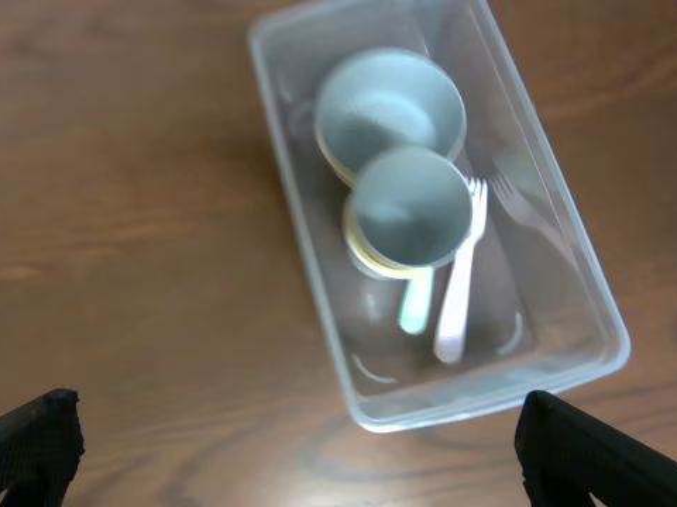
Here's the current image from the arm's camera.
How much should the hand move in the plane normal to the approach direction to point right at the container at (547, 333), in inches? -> Right by 8.6 inches and down by 6.2 inches
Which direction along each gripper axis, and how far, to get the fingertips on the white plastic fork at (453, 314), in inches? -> Right by 5.5 inches, down by 5.7 inches and forward by 10.1 inches
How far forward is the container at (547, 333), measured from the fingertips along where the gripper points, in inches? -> Roughly 9.8 inches
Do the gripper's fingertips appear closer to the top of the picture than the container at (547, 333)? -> Nope
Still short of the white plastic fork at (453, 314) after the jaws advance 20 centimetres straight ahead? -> Yep
